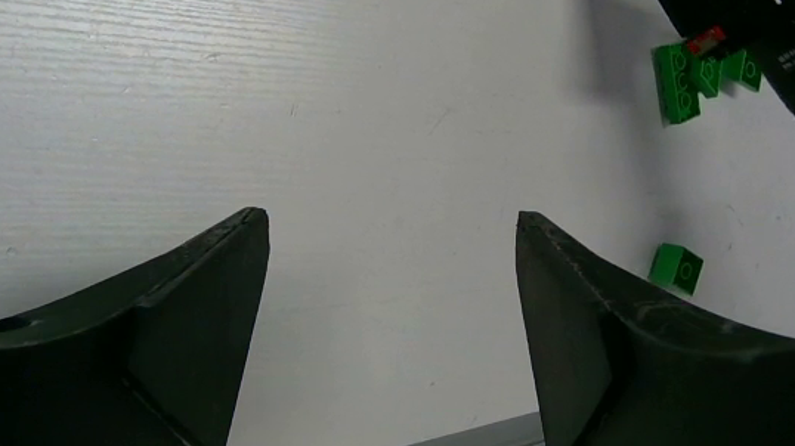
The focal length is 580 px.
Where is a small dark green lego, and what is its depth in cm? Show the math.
Position in the image: (676, 269)
Edge pixels: (653, 260), (699, 275)
Apparent span = √((699 − 653)² + (275 − 260)²) = 48 px
Actual span ≈ 3.9 cm
Distance from the camera = focal length × actual span ÷ apparent span = 580 × 3.9 ÷ 48 = 47.1 cm
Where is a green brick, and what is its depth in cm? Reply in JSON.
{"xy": [741, 70], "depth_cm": 48.3}
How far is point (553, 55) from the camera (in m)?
0.406
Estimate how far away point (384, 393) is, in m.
0.347
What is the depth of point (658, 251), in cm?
47.0
